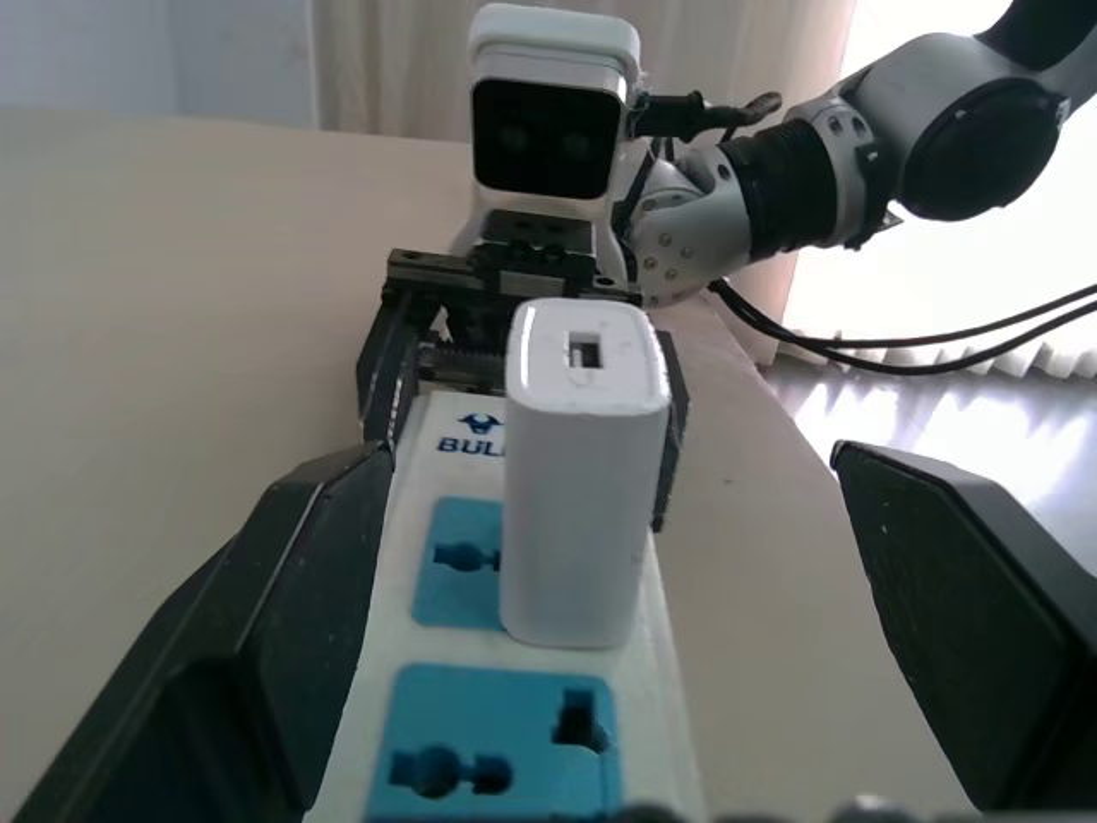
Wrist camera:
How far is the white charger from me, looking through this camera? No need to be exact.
0.10 meters

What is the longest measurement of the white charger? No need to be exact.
0.06 meters

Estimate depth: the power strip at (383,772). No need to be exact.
0.10 meters

